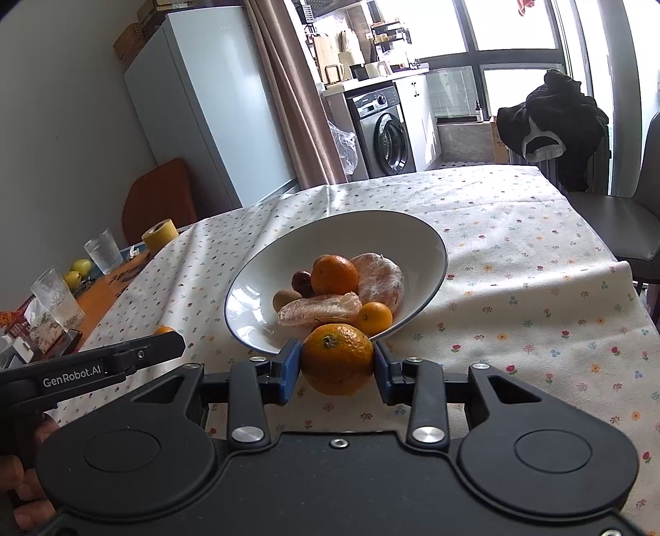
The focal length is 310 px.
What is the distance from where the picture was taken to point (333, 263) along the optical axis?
0.269 metres

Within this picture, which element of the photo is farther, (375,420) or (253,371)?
(375,420)

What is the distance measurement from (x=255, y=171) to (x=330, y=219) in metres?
0.904

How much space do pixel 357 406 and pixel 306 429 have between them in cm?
3.9

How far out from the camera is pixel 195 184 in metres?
1.151

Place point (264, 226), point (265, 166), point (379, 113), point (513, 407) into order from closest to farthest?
1. point (513, 407)
2. point (264, 226)
3. point (265, 166)
4. point (379, 113)

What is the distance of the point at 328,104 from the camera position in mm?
1492

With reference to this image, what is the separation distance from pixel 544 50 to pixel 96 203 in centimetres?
315.0

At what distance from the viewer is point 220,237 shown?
1.760ft

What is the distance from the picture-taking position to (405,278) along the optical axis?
27.2 cm

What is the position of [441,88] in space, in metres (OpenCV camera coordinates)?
(0.960, -1.711, 2.395)

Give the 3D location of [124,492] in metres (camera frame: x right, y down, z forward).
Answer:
(-0.036, 0.038, 0.032)

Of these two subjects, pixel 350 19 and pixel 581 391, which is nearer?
pixel 581 391

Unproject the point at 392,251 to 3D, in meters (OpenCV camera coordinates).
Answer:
(0.055, -0.021, 0.308)

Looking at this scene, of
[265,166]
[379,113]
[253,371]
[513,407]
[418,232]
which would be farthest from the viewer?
[379,113]

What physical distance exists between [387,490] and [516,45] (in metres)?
2.889

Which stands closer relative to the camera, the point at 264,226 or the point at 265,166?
the point at 264,226

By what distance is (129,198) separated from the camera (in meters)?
1.163

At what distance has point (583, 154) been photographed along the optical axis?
76.8cm

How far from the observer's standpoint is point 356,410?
0.194 meters

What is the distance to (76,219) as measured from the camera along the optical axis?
97.1cm

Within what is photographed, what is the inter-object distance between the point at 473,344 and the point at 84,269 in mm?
999

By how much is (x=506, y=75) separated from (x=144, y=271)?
9.391 ft
